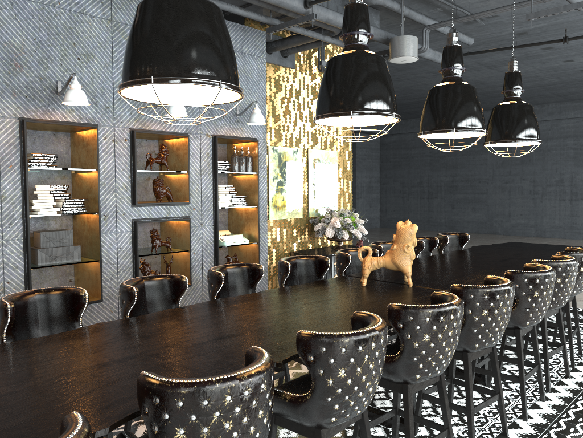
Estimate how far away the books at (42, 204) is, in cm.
493.5
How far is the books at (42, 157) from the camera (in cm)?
497.0
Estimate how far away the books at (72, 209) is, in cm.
515.8
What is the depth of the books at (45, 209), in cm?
496.2
